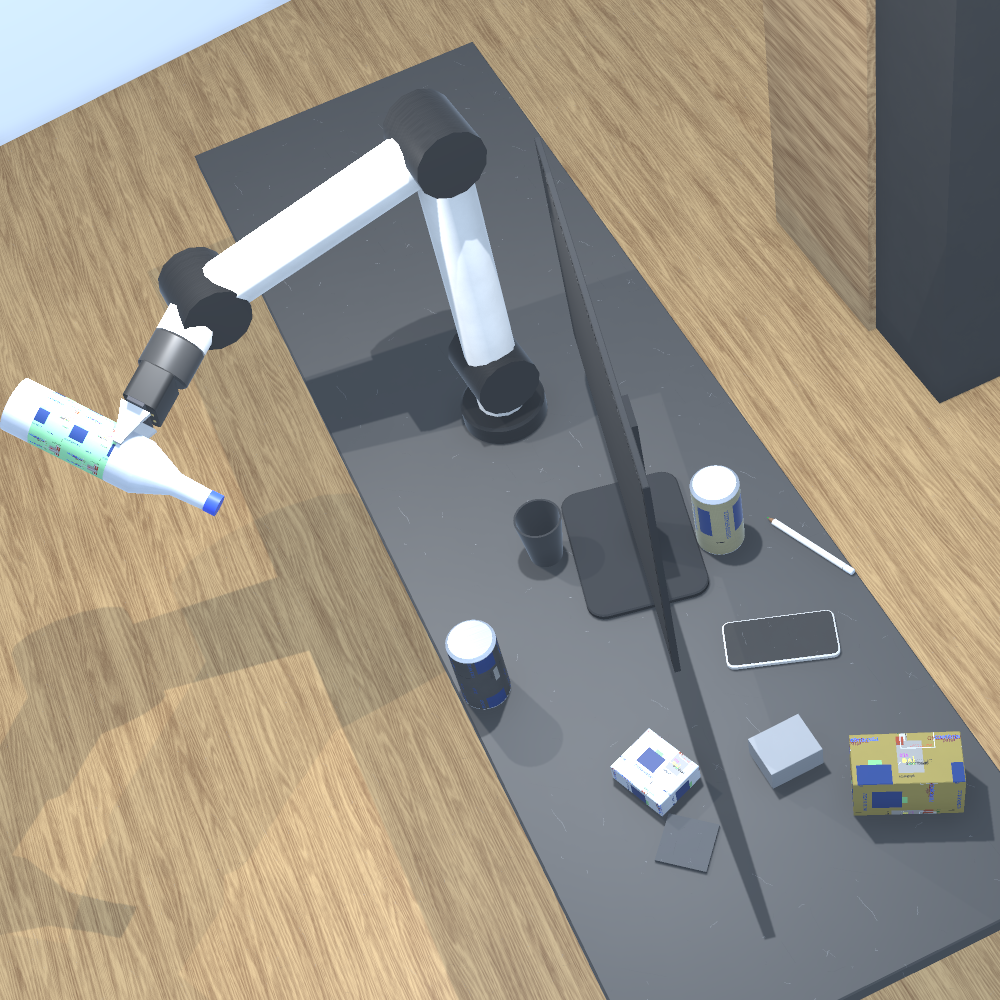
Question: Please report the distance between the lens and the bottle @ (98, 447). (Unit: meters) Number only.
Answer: 2.23

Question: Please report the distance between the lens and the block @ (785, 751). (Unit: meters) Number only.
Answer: 2.11

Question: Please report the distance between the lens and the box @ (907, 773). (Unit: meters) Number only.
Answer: 2.01

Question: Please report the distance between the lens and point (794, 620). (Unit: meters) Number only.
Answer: 2.25

